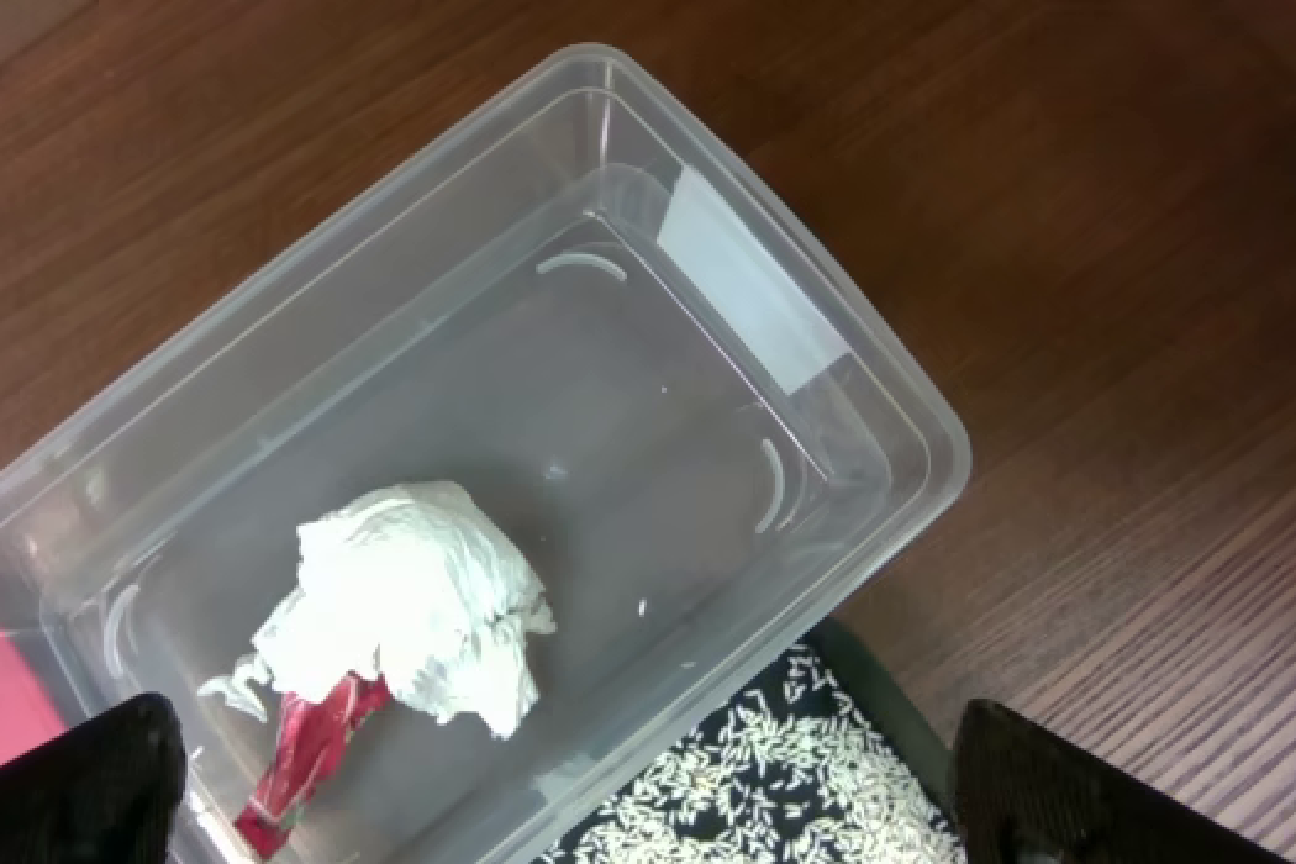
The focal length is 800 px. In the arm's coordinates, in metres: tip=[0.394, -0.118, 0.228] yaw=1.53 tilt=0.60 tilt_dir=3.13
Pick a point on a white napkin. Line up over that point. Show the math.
White napkin: pixel (411, 606)
Where the gripper would land: (576, 626)
Offset right in the image ≈ -0.059 m
Offset up in the image ≈ 0.009 m
Image right, in the arm's axes = (cos(yaw), sin(yaw)) = (cos(1.53), sin(1.53)) = (0.041, 0.999)
Image up, in the arm's axes = (-sin(yaw), cos(yaw)) = (-0.999, 0.041)
Move = offset right * image right + offset up * image up = -0.059 * (0.041, 0.999) + 0.009 * (-0.999, 0.041) = (-0.011, -0.059) m
New position = tip + move = (0.394, -0.118) + (-0.011, -0.059) = (0.383, -0.177) m
Distance to move = sqrt((-0.011)^2 + (-0.059)^2) = 0.060 m
Lined up before the move (within 0.02 m)? 0.060 >= 0.02, so no
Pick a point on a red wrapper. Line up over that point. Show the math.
Red wrapper: pixel (299, 756)
Where the gripper would land: (576, 626)
Offset right in the image ≈ -0.104 m
Offset up in the image ≈ -0.048 m
Image right, in the arm's axes = (cos(yaw), sin(yaw)) = (cos(1.53), sin(1.53)) = (0.041, 0.999)
Image up, in the arm's axes = (-sin(yaw), cos(yaw)) = (-0.999, 0.041)
Move = offset right * image right + offset up * image up = -0.104 * (0.041, 0.999) + (-0.048) * (-0.999, 0.041) = (0.044, -0.106) m
New position = tip + move = (0.394, -0.118) + (0.044, -0.106) = (0.438, -0.224) m
Distance to move = sqrt(0.044^2 + (-0.106)^2) = 0.115 m
Lined up before the move (within 0.02 m)? 0.115 >= 0.02, so no
